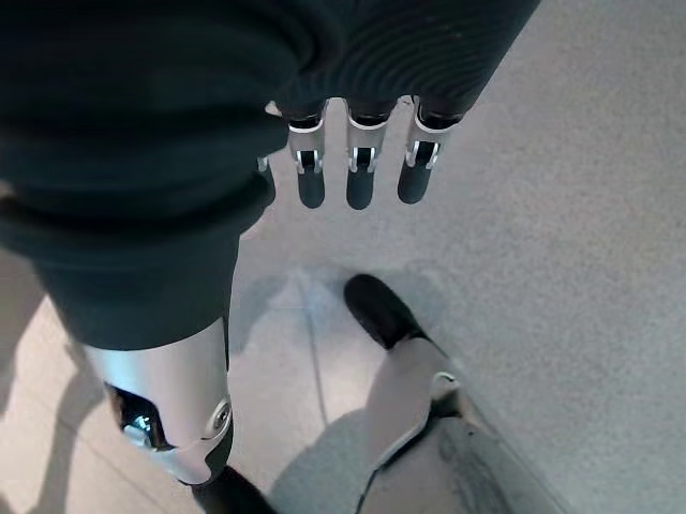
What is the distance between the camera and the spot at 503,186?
Somewhere near 50cm.
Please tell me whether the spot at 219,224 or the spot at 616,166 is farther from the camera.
the spot at 616,166
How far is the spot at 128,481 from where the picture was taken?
59cm or so.
